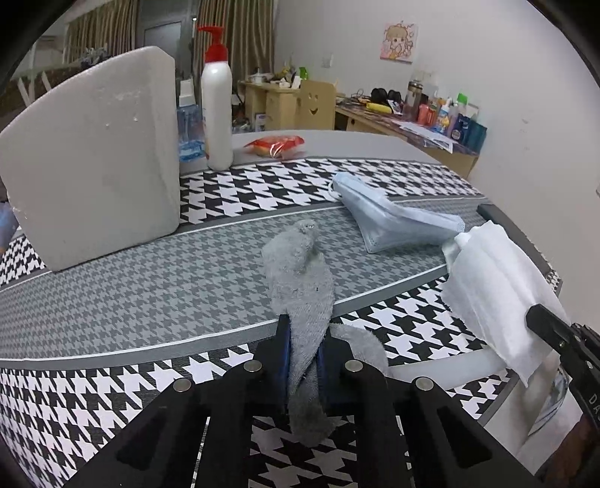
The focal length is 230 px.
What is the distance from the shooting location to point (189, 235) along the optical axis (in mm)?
184

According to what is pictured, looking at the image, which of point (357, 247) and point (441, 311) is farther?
point (357, 247)

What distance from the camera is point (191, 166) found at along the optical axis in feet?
0.919

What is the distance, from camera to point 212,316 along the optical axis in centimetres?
13.6

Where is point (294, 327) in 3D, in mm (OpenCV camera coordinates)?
(-3, 31, 107)

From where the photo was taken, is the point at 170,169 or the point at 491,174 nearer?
the point at 170,169

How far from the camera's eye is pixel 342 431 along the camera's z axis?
0.314 ft

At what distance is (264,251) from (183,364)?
0.294 feet

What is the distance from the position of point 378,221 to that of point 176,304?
0.513ft

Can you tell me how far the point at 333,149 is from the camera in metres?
0.362

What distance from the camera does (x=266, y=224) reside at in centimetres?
20.3

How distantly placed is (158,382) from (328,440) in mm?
99

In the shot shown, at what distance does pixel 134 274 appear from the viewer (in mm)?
149

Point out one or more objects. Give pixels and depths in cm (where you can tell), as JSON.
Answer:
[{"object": "light blue face mask", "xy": [390, 217], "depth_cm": 16.0}, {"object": "red snack packet", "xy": [275, 145], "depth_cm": 29.6}, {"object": "desk", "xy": [356, 144], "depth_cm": 40.1}, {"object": "white pump bottle", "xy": [217, 109], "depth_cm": 21.2}, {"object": "white foam block", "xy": [93, 158]}, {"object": "houndstooth mat", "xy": [149, 285], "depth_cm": 14.5}]

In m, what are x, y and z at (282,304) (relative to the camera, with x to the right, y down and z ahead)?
(-0.010, 0.024, 0.127)

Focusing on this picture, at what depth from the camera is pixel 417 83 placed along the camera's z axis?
767 millimetres

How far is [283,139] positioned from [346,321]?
0.274 m
